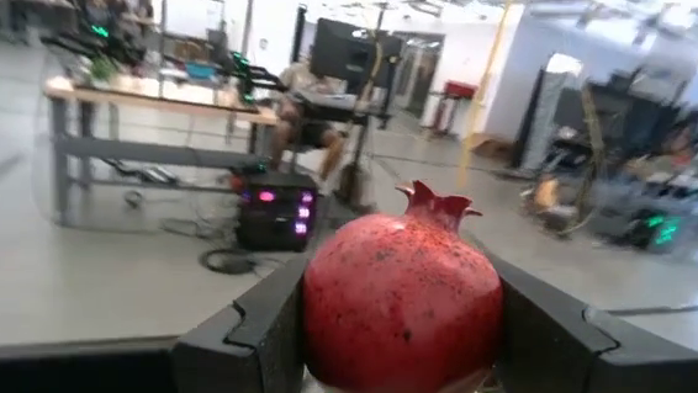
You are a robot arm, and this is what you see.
Which object has the greater depth, pixel (43, 138) or pixel (645, 131)? Answer in a sentence.
=> Of pixel (43, 138) and pixel (645, 131), the one sitting further away is pixel (645, 131).
Which of pixel (578, 22) and pixel (650, 261) is at the front, depth-wise? Answer in a sentence.
=> Of the two, pixel (578, 22) and pixel (650, 261), the one nearest the camera is pixel (650, 261).
Pixel (617, 312) is less than 2 m from camera, true? Return a boolean.
=> false
Pixel (548, 16): more than 9 m from the lens or not? Return a boolean.
=> false
Give the depth of pixel (451, 127) relative to the camera. Answer in a sentence.
=> The photo places pixel (451, 127) at a depth of 6.33 m.
